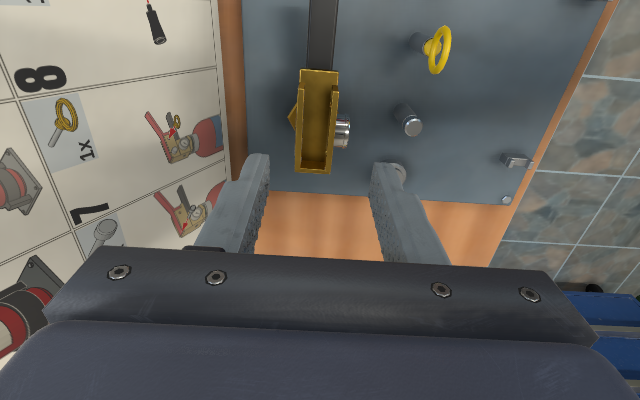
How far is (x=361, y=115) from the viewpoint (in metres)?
0.279

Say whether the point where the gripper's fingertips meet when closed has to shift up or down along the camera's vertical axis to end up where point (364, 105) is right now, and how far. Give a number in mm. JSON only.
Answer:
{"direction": "up", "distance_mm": 69}

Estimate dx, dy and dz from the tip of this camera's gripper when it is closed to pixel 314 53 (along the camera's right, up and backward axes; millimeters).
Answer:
(-4, 83, -46)

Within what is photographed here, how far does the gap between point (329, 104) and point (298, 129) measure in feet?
0.094

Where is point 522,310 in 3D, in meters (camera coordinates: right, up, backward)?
(0.044, -0.024, -0.069)

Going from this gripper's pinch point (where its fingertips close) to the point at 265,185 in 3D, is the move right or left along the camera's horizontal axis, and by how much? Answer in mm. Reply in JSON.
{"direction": "left", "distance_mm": 25}

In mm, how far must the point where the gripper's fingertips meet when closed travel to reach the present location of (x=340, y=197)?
172

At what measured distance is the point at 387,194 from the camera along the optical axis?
133mm

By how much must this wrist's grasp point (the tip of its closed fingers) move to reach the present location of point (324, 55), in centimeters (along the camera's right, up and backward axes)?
(0.3, 8.2, -4.7)

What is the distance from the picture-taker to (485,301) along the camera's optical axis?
0.071 metres

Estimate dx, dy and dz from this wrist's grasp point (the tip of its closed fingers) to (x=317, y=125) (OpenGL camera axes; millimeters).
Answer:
(-2, 39, -56)

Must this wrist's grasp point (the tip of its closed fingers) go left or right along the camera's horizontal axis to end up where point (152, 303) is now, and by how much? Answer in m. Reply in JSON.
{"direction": "left", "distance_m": 0.033}

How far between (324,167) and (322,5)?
0.101 meters

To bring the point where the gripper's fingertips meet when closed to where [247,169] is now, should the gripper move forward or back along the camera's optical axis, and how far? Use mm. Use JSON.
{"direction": "back", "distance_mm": 23}

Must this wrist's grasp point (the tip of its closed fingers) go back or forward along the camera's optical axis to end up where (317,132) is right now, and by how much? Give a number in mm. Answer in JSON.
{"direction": "forward", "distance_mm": 59}

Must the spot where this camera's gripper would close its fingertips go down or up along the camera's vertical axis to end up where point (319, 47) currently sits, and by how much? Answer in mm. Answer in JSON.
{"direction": "up", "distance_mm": 86}

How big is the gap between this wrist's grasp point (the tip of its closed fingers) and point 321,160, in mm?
73

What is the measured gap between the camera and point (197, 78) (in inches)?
9.53

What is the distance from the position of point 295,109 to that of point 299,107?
0.056m

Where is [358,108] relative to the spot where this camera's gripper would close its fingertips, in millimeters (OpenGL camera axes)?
(33, 66, -113)
